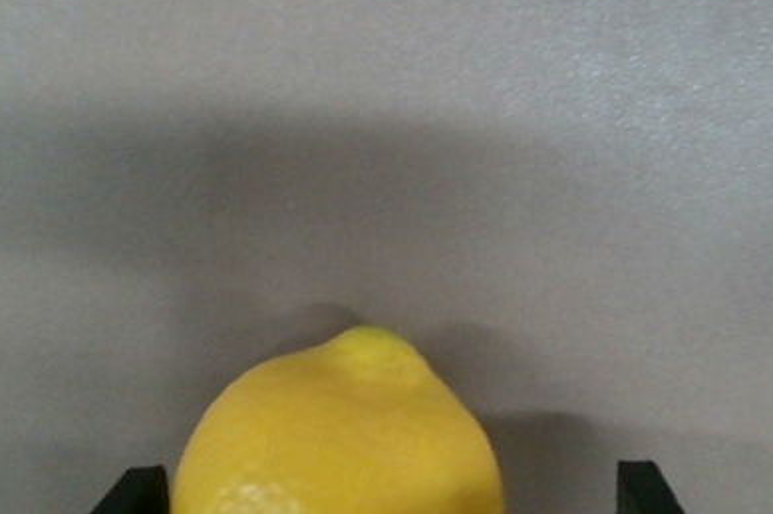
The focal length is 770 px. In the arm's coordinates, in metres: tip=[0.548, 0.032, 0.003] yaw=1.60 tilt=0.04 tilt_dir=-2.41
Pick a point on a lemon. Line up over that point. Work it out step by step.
Lemon: at (338, 513)
Where the gripper would land: (393, 479)
Offset right in the image ≈ -0.006 m
Offset up in the image ≈ 0.013 m (measured in the arm's xy plane; from this camera angle, the point appears below the landing spot)
Image right, in the arm's axes = (cos(yaw), sin(yaw)) = (cos(1.60), sin(1.60)) = (-0.029, 1.000)
Image up, in the arm's axes = (-sin(yaw), cos(yaw)) = (-1.000, -0.029)
Move = offset right · image right + offset up · image up = -0.006 · (-0.029, 1.000) + 0.013 · (-1.000, -0.029) = (-0.013, -0.006) m
New position = tip + move = (0.548, 0.032) + (-0.013, -0.006) = (0.535, 0.026) m
Length of the move = √((-0.013)² + (-0.006)²) = 0.014 m
Lined up already (within 0.02 m)? 0.014 < 0.02, so yes
